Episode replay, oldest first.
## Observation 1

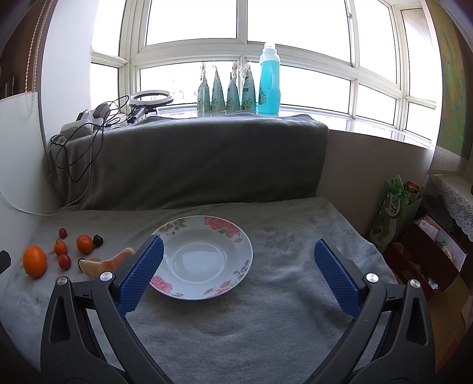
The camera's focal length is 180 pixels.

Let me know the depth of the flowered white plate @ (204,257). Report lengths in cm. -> 29.2 centimetres
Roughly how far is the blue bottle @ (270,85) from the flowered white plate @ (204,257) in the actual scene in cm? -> 63.9 centimetres
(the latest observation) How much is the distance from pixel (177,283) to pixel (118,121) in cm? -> 45.7 centimetres
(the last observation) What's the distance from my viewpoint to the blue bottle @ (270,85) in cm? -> 62.3 centimetres
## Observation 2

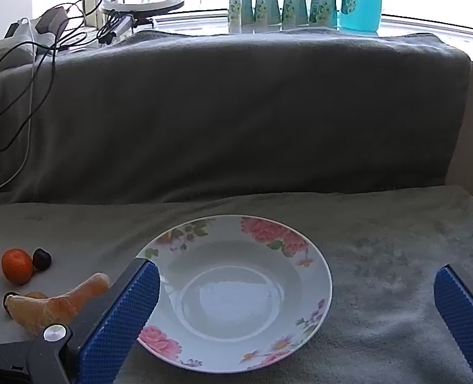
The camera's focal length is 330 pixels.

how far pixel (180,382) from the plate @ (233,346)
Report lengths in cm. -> 5.2 centimetres
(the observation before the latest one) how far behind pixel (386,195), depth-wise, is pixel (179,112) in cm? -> 44.3 centimetres
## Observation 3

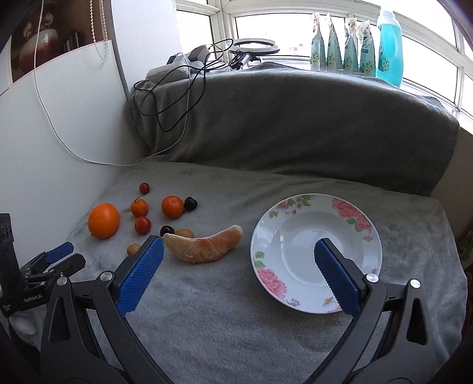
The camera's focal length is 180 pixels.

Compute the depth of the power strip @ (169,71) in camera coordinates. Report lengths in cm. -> 36.3 centimetres
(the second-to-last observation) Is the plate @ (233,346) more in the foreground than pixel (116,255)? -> yep
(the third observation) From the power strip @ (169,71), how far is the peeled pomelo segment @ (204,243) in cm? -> 40.4 centimetres
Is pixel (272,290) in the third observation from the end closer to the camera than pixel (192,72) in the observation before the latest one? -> yep
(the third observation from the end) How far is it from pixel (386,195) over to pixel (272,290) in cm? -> 60.7 centimetres
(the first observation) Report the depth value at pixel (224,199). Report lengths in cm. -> 45.6 centimetres
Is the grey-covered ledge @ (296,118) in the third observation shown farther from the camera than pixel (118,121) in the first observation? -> nope
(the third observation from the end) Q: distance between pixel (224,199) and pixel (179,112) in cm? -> 75.9 centimetres
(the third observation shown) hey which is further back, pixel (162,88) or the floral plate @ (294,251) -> pixel (162,88)
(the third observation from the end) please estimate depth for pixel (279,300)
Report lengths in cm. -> 21.5 centimetres
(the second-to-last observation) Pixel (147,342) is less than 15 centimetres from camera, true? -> nope
